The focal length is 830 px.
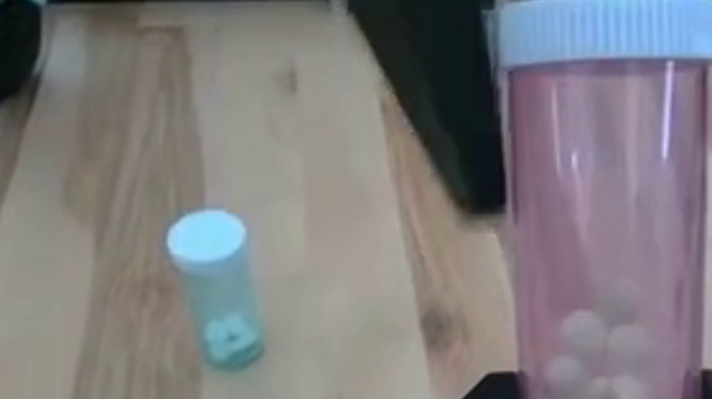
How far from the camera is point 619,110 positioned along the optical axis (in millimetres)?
86

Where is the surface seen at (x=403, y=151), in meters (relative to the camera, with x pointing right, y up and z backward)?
(0.026, 0.025, -0.437)

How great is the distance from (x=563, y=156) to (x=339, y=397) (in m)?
0.249

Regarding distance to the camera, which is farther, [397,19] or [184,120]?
[184,120]

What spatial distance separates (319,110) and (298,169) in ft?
0.166

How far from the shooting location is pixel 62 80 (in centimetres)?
48.9

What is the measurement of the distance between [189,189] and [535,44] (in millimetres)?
346

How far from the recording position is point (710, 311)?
1.133ft

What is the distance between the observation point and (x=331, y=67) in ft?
1.633

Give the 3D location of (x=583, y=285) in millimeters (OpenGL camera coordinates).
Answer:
(26, -10, -90)

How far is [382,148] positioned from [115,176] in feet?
0.423

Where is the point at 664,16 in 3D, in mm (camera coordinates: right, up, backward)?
(32, 19, -81)

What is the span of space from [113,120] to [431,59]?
391 millimetres

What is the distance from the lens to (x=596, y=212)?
0.088 meters

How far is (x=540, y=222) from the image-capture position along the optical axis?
92 mm

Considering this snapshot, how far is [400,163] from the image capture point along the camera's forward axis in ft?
1.410

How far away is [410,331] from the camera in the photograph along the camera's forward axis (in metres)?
0.345

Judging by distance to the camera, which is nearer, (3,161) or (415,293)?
(415,293)

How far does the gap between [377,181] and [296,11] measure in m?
0.175

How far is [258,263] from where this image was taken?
379mm

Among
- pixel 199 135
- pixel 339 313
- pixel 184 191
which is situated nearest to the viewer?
pixel 339 313

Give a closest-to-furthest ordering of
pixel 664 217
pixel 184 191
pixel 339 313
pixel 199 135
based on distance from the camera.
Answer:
pixel 664 217 → pixel 339 313 → pixel 184 191 → pixel 199 135

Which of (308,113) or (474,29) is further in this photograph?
(308,113)
